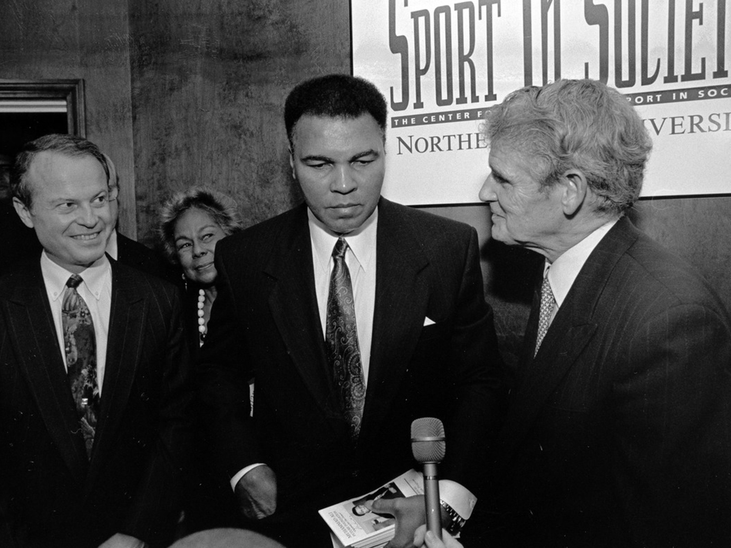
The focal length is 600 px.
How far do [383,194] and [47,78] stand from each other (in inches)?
73.2

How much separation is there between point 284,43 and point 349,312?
1598 mm

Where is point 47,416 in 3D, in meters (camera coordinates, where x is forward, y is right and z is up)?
(1.90, -1.01, -0.45)

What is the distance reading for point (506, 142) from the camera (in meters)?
1.77

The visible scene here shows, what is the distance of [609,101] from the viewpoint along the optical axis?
65.9 inches

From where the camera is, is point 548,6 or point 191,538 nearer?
point 191,538

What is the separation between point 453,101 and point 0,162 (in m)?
2.17

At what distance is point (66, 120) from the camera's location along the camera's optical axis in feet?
10.4

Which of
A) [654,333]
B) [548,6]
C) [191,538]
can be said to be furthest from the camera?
[548,6]

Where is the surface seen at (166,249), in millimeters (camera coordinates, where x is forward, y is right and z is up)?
(2757, -911, 113)

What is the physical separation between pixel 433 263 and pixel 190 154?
1790 millimetres

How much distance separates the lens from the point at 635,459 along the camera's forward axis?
1506 mm

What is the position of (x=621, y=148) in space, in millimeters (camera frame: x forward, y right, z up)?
(1655, 705, 344)

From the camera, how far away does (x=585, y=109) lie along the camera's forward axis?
5.45 feet

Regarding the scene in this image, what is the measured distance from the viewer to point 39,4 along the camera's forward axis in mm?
3030

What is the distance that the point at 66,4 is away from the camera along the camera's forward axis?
3.07 metres

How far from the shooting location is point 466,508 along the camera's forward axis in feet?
6.63

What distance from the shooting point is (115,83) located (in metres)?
3.26

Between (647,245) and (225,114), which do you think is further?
(225,114)

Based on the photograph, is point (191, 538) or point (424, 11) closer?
point (191, 538)

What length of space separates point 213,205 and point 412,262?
1135 mm

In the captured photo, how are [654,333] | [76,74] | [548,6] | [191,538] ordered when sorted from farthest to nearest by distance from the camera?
1. [76,74]
2. [548,6]
3. [191,538]
4. [654,333]

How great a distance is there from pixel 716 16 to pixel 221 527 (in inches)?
92.9
